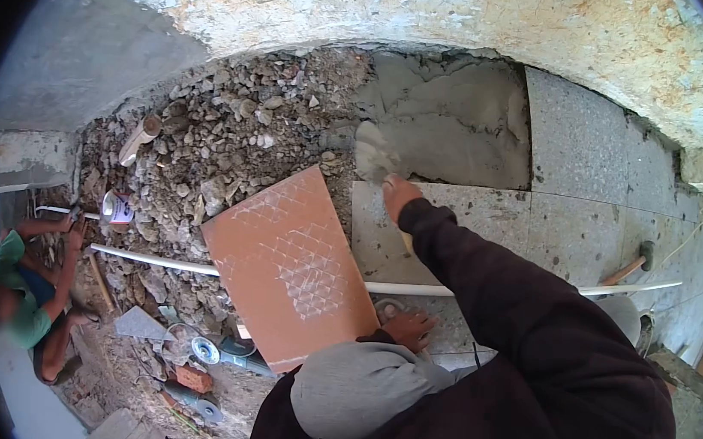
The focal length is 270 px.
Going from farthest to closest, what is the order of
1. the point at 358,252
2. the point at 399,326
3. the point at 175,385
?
the point at 175,385, the point at 358,252, the point at 399,326

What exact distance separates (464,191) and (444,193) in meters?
0.044

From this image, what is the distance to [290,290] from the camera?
1.709 ft

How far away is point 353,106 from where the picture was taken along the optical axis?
532 millimetres

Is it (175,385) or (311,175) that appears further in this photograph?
(175,385)

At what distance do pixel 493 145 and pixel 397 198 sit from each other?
267 mm

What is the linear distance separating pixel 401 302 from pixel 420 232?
22.0cm

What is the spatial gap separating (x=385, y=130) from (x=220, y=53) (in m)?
0.432

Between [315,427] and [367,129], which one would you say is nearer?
[315,427]

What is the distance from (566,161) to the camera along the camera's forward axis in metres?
0.461

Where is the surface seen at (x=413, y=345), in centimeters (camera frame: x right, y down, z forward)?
(11.9, 24.2, 45.9)

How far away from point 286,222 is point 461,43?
518 mm

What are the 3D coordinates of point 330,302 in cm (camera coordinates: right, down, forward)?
(-4.4, 16.7, 51.6)

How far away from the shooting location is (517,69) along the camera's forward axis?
1.500ft

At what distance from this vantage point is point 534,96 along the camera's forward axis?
451mm

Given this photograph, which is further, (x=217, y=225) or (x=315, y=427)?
(x=217, y=225)

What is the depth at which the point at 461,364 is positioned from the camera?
21.05 inches

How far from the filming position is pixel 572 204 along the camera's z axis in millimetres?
471

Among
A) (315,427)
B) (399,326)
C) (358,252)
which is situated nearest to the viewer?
(315,427)

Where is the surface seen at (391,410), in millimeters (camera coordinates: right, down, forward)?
(39, 198, 220)

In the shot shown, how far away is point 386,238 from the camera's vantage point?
1.750 ft

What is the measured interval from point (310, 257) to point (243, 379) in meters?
0.503

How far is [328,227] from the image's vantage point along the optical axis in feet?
1.662
